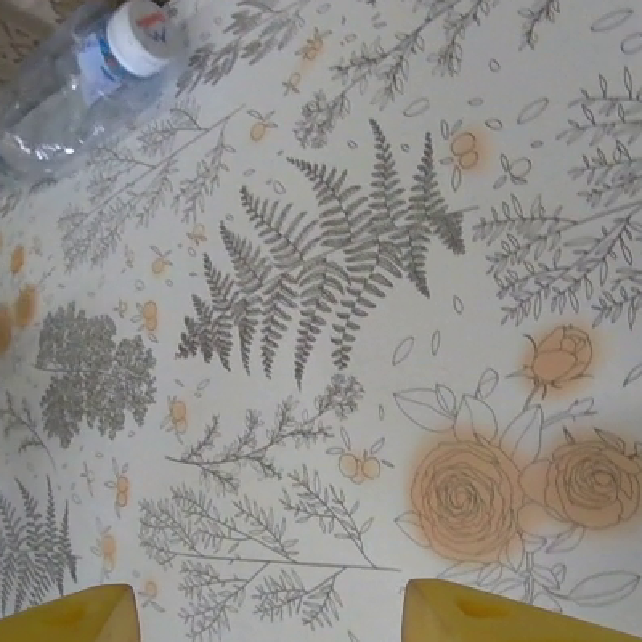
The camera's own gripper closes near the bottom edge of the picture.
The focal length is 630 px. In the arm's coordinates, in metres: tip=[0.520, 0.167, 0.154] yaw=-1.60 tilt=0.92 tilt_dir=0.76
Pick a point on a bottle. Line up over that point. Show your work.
Bottle: at (77, 89)
Going straight down, the gripper lands at: (568, 535)
Offset right in the image ≈ -0.213 m
Offset up in the image ≈ 0.225 m
Image right, in the arm's axes = (cos(yaw), sin(yaw)) = (cos(-1.60), sin(-1.60)) = (-0.029, -1.000)
Image up, in the arm's axes = (-sin(yaw), cos(yaw)) = (1.000, -0.029)
Move = offset right × image right + offset up × image up = -0.213 × (-0.029, -1.000) + 0.225 × (1.000, -0.029) = (0.231, 0.206) m
Goal = tip + move = (0.520, 0.167) + (0.231, 0.206) = (0.751, 0.373) m
Length of the move = √(0.231² + 0.206²) = 0.310 m
Lined up already (within 0.02 m)? 0.310 ≥ 0.02, so no
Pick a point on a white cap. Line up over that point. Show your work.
White cap: at (142, 36)
Going straight down, the gripper lands at: (568, 535)
Offset right in the image ≈ -0.163 m
Offset up in the image ≈ 0.232 m
Image right, in the arm's axes = (cos(yaw), sin(yaw)) = (cos(-1.60), sin(-1.60)) = (-0.029, -1.000)
Image up, in the arm's axes = (-sin(yaw), cos(yaw)) = (1.000, -0.029)
Move = offset right × image right + offset up × image up = -0.163 × (-0.029, -1.000) + 0.232 × (1.000, -0.029) = (0.237, 0.156) m
Goal = tip + move = (0.520, 0.167) + (0.237, 0.156) = (0.757, 0.323) m
Length of the move = √(0.237² + 0.156²) = 0.284 m
Lined up already (within 0.02 m)? 0.284 ≥ 0.02, so no
